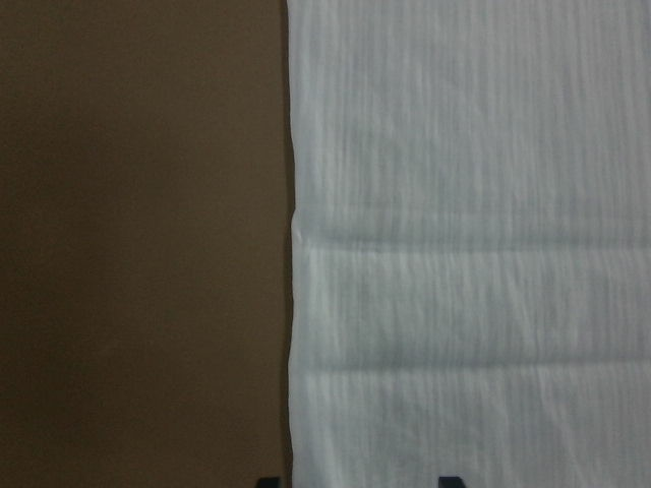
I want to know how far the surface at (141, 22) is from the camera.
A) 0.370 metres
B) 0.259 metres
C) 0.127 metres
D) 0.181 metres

D) 0.181 metres

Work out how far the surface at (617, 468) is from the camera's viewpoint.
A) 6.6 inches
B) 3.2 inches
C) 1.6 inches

A) 6.6 inches

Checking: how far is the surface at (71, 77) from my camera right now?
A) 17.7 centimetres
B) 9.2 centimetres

A) 17.7 centimetres

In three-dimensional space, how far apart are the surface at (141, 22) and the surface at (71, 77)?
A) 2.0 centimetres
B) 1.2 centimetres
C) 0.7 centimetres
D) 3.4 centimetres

D) 3.4 centimetres

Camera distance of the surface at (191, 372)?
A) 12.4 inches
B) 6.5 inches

B) 6.5 inches

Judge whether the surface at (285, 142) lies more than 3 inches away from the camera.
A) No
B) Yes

B) Yes

